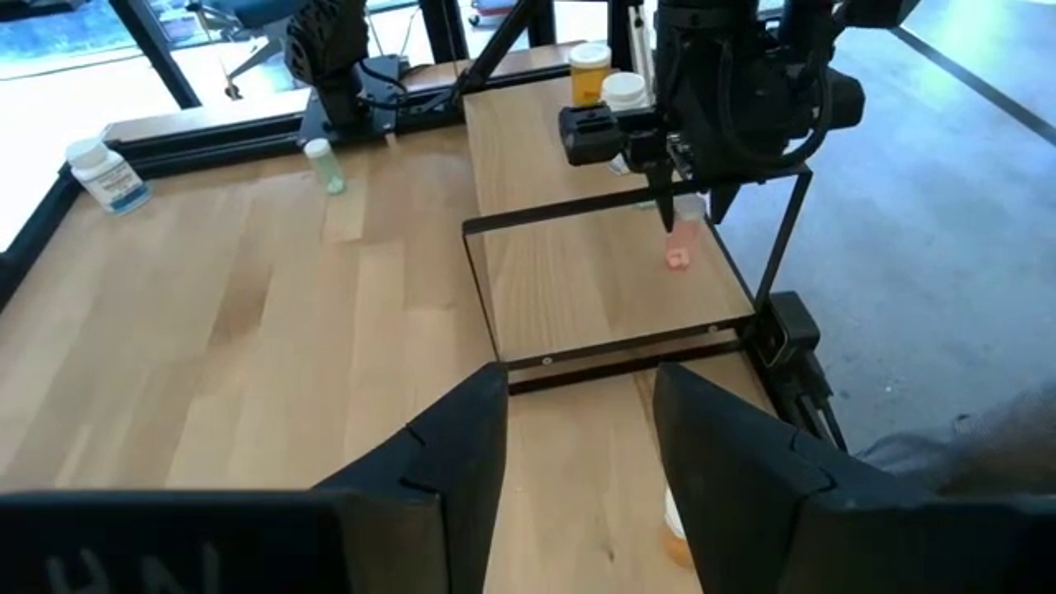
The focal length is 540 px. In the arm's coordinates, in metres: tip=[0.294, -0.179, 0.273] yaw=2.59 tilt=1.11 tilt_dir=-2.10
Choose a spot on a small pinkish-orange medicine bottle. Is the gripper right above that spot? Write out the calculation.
Small pinkish-orange medicine bottle: pixel (677, 256)
Where the gripper would land: below the image
Error right in the image ≈ 0.098 m
Error up in the image ≈ 0.274 m
Image right, in the arm's axes = (cos(yaw), sin(yaw)) = (cos(2.59), sin(2.59)) = (-0.852, 0.524)
Image up, in the arm's axes = (-sin(yaw), cos(yaw)) = (-0.524, -0.852)
Move = error right × image right + error up × image up = 0.098 × (-0.852, 0.524) + 0.274 × (-0.524, -0.852) = (-0.227, -0.182) m
New position = tip + move = (0.294, -0.179) + (-0.227, -0.182) = (0.067, -0.361) m
Distance to move = √((-0.227)² + (-0.182)²) = 0.291 m
Lined up (within 0.02 m)? 0.291 ≥ 0.02, so no
